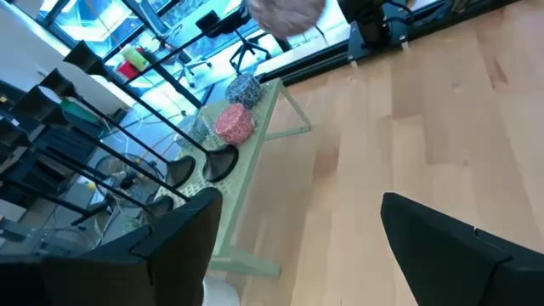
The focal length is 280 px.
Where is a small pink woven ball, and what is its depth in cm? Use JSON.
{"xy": [235, 124], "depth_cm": 41.3}
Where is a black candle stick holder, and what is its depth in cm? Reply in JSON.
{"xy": [222, 157], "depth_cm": 42.4}
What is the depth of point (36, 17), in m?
3.499
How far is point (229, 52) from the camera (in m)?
3.424
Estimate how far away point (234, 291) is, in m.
0.445
